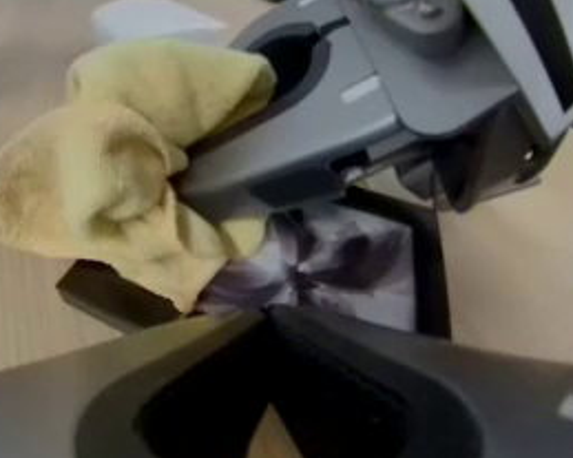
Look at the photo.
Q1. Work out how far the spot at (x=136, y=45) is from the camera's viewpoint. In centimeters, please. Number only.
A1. 10.4

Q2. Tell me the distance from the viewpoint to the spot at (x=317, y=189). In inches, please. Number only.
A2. 4.9

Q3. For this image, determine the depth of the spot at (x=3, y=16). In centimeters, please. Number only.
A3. 32.6

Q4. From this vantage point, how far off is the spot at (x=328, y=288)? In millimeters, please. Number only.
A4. 150

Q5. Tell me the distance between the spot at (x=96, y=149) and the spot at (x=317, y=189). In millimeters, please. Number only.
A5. 82

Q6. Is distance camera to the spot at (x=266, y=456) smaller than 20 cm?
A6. Yes.

